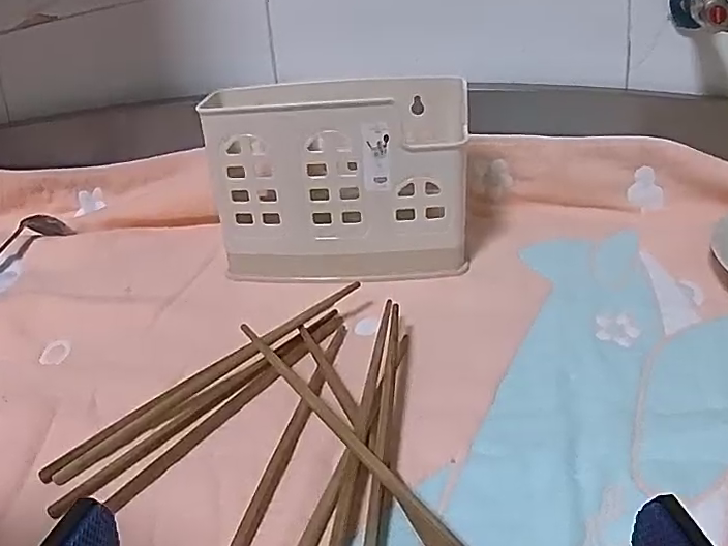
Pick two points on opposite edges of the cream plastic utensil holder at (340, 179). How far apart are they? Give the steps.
Actual size ≈ 18.7 cm
Edge pixels: (212, 185), (465, 176)
Size in pixels = √((465 − 212)² + (185 − 176)²) = 253 px
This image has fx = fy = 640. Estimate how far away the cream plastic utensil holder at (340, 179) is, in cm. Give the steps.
Depth = focal length × actual size / size in pixels = 640 × 18.7 / 253 = 47.3 cm
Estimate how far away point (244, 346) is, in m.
0.43
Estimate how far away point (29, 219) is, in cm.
55.7
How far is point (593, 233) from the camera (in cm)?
53.4
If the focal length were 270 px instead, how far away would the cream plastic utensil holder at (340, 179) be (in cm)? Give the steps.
Depth = focal length × actual size / size in pixels = 270 × 18.7 / 253 = 20.0 cm
